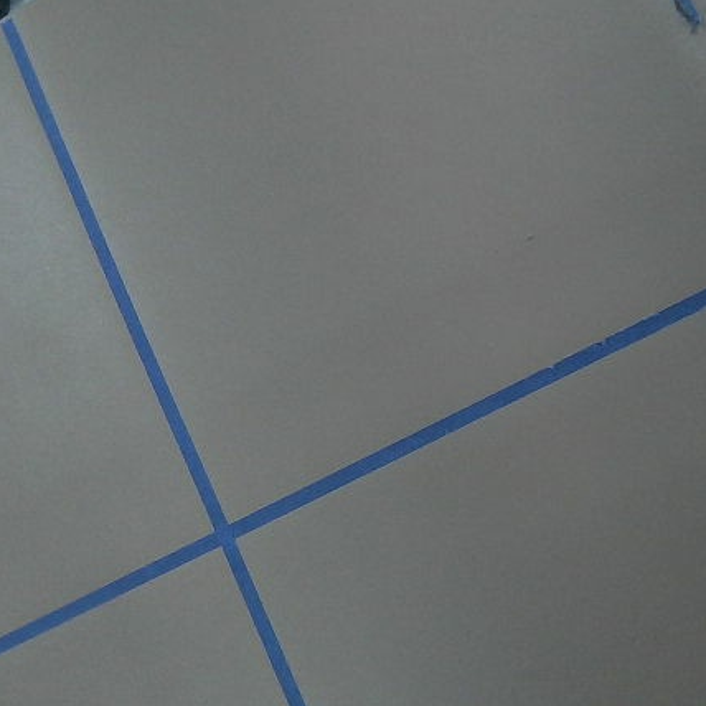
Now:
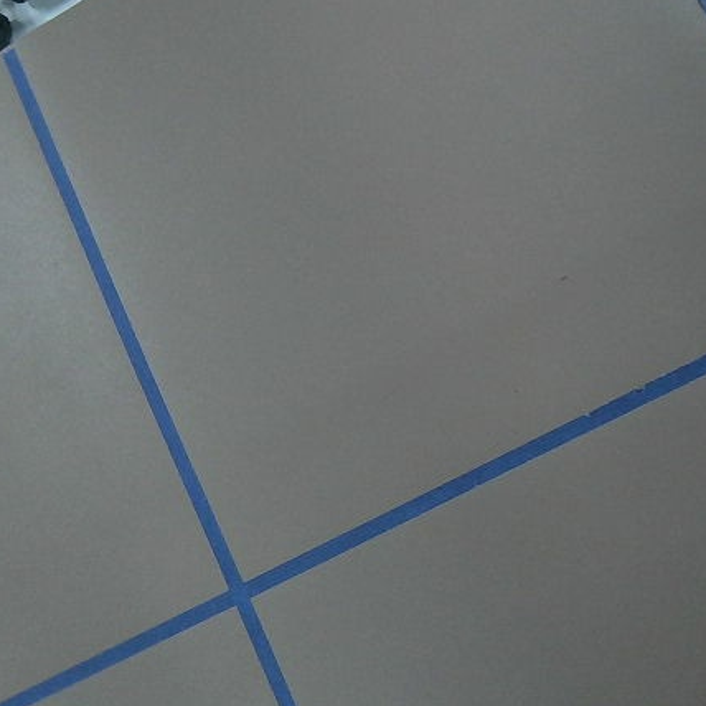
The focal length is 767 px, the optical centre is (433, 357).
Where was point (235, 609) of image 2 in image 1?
[220, 549]
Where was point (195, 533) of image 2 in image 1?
[183, 479]
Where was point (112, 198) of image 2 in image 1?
[106, 162]
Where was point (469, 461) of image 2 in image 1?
[440, 410]
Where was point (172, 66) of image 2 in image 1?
[162, 36]
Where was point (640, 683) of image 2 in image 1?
[598, 617]
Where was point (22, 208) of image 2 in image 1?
[19, 171]
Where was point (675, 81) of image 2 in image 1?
[638, 52]
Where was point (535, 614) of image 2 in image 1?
[500, 553]
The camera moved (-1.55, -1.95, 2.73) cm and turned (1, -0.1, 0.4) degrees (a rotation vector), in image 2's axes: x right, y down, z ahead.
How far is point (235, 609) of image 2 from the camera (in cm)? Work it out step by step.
In image 1: (220, 549)
Lens distortion: small
With the camera's turn undone = (220, 549) rotated by (-1, 0.1, -0.4) degrees = (222, 565)
Shift in y = 565 − 609 = -44 px
Pixels from centre = 565 − 357 = 208 px
Depth = (focal length × move down − pixels from centre × move ahead) ÷ shift = (767 × (-1.95) − 208 × 2.73) ÷ (-44) = (-1495.65 − 567.84) ÷ (-44) = -2063.49 ÷ (-44) = 46.9 cm
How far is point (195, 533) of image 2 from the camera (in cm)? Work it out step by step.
In image 1: (183, 479)
Lens distortion: small
With the camera's turn undone = (183, 479) rotated by (-1, 0.1, -0.4) degrees = (185, 494)
Shift in y = 494 − 533 = -39 px
Pixels from centre = 494 − 357 = 137 px
Depth = (focal length × move down − pixels from centre × move ahead) ÷ shift = (767 × (-1.95) − 137 × 2.73) ÷ (-39) = (-1495.65 − 374.01) ÷ (-39) = -1869.66 ÷ (-39) = 47.9 cm
